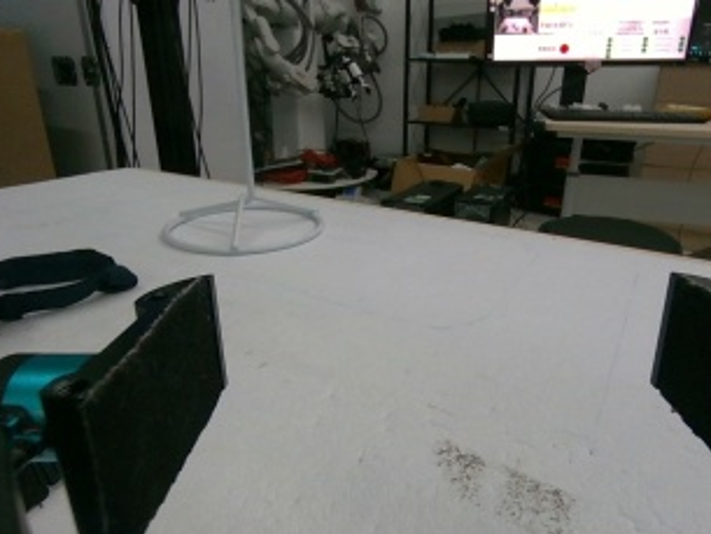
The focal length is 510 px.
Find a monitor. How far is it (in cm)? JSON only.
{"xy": [551, 31], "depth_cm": 158.7}
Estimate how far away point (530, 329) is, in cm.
28.4
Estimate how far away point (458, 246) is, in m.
0.416
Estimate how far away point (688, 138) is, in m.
1.258
